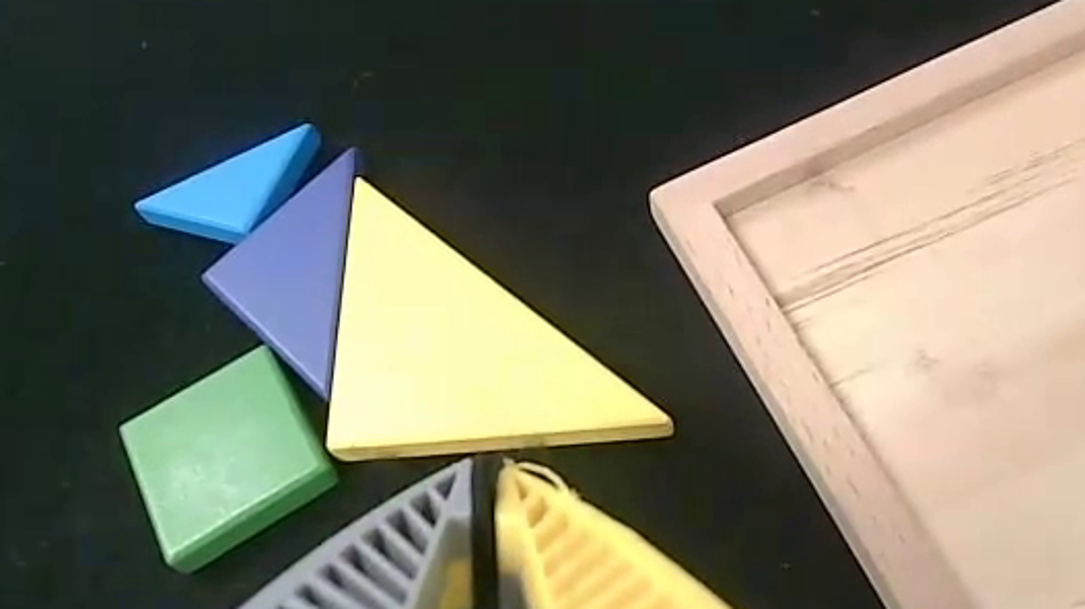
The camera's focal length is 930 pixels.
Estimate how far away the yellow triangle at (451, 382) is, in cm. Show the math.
Actual span: about 3.8 cm
Edges: (396, 455), (517, 299)
Apparent span = sqrt((517 - 396)^2 + (455 - 299)^2) = 197 px
Depth = focal length * actual span / apparent span = 930 * 3.8 / 197 = 17.9 cm
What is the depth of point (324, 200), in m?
0.206
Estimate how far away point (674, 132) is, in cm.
20.4
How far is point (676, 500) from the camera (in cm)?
16.7
